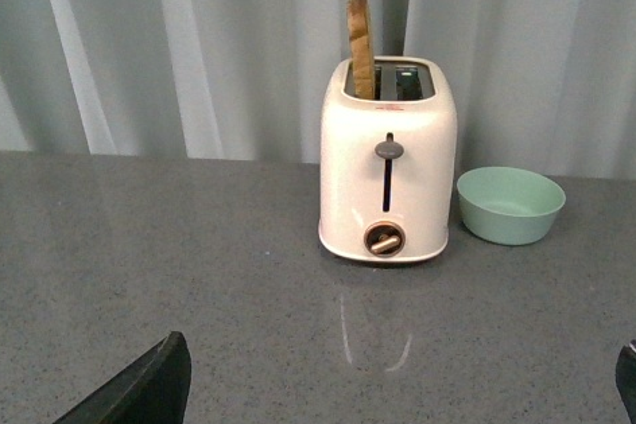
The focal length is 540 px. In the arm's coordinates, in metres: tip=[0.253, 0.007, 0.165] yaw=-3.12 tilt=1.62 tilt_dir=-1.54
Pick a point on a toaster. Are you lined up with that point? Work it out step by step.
Toaster: pixel (388, 146)
Spot straight below the gripper: below the picture
Error right in the picture: about 0.025 m
Error up in the picture: about 0.365 m
Picture right, in the arm's axes = (cos(yaw), sin(yaw)) = (cos(-3.12), sin(-3.12)) = (-1.000, -0.022)
Picture up, in the arm's axes = (-sin(yaw), cos(yaw)) = (0.022, -1.000)
Move = error right * picture right + error up * picture up = 0.025 * (-1.000, -0.022) + 0.365 * (0.022, -1.000) = (-0.017, -0.366) m
Target = tip + move = (0.253, 0.007) + (-0.017, -0.366) = (0.236, -0.359) m
Length of the move = sqrt((-0.017)^2 + (-0.366)^2) = 0.366 m
Lined up (within 0.02 m)? 0.366 >= 0.02, so no
